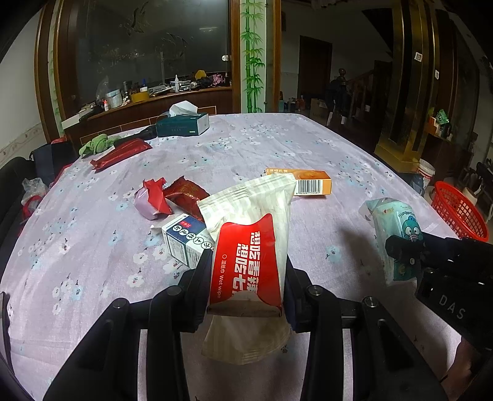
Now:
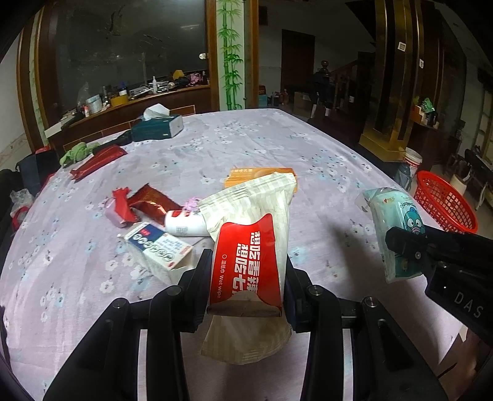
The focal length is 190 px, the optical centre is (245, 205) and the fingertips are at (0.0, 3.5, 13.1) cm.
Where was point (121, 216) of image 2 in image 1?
[156, 206]
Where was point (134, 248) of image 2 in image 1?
[173, 240]
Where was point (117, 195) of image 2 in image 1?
[149, 186]
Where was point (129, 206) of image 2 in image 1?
[165, 197]
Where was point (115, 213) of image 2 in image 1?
[148, 204]
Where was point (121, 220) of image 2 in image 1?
[154, 211]
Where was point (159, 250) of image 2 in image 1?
[204, 242]
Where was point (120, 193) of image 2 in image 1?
[153, 184]
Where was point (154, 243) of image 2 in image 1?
[197, 235]
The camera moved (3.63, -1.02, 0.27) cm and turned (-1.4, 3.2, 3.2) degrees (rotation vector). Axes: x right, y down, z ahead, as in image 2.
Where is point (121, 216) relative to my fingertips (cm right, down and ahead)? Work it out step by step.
Match in image 1: (156, 206)
Lens distortion: too large to triangulate
Depth ≈ 19.9 cm
Right of the camera ≈ -15.3 cm
Down from the camera ≈ 1.3 cm
Offset = (right, down, depth) - fingertips = (-15.3, 1.3, 19.9) - (0.0, 3.5, 13.1) = (-15.3, -2.2, 6.8) cm
If I closed now, would that point be between the fingertips? no
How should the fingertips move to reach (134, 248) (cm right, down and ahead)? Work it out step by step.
Match in image 1: (173, 240)
Lens distortion: too large to triangulate
Depth ≈ 16.5 cm
Right of the camera ≈ -11.2 cm
Down from the camera ≈ 4.4 cm
Offset = (right, down, depth) - fingertips = (-11.2, 4.4, 16.5) - (0.0, 3.5, 13.1) = (-11.2, 0.9, 3.4) cm
If I closed now, would that point be between the fingertips? no
